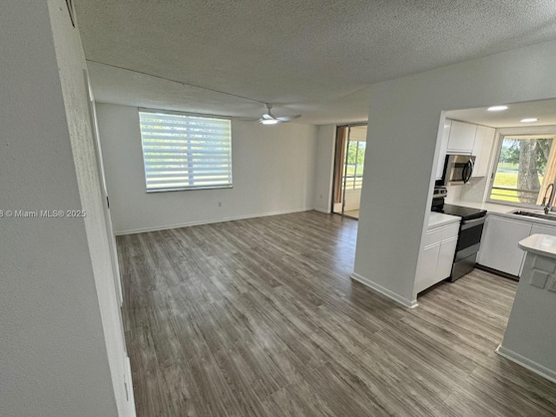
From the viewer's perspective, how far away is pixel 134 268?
3.37 metres

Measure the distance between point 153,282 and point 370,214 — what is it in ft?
9.17

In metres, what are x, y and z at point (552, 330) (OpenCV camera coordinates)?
(2.05, 0.92, 1.83)

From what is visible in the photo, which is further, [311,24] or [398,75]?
[398,75]

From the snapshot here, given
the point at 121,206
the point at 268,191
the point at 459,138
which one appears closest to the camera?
the point at 459,138

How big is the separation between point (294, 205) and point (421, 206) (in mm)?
4517

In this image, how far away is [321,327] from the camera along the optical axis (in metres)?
2.31

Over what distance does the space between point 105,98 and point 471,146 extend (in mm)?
5207

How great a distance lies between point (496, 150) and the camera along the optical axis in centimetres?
373

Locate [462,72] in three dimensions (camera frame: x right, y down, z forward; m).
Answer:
(1.53, -1.13, 2.07)

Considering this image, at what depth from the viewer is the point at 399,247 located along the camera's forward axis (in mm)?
2674

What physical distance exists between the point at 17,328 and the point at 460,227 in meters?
3.70

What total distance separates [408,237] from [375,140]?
1128 millimetres

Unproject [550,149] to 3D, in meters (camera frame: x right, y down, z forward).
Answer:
(3.65, -0.79, 3.33)

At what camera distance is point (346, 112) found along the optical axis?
174 inches

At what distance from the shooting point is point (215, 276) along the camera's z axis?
3.22 metres

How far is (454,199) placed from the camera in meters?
3.90

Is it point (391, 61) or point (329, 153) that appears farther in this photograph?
point (329, 153)

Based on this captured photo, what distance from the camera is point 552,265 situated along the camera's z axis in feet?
5.94

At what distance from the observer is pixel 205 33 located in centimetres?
168

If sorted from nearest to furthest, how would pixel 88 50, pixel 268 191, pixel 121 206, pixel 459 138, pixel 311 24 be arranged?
1. pixel 311 24
2. pixel 88 50
3. pixel 459 138
4. pixel 121 206
5. pixel 268 191

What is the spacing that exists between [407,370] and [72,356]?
2.14 m
